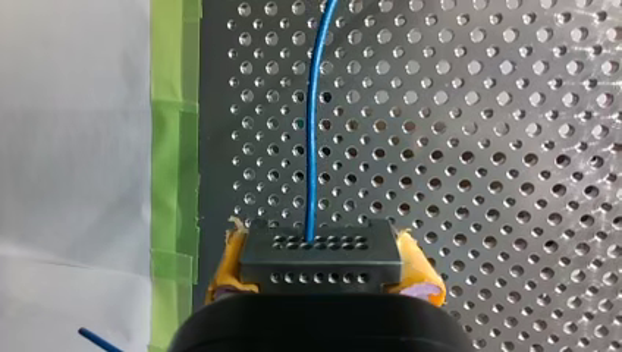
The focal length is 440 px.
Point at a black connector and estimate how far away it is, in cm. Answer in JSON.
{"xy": [320, 254], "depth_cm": 11.4}
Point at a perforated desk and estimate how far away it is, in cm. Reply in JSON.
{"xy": [476, 147], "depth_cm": 30.4}
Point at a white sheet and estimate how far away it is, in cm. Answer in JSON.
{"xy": [72, 147], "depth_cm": 38.4}
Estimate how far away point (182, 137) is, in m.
0.35
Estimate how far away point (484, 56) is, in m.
0.29
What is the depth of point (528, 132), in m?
0.30
